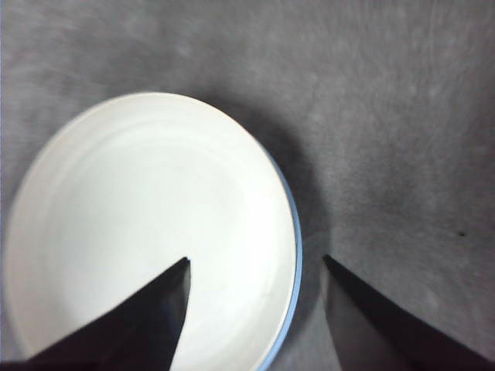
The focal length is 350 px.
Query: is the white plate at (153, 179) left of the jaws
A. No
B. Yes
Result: B.
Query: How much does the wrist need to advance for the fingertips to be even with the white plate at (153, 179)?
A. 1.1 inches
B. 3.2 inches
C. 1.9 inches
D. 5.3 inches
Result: D.
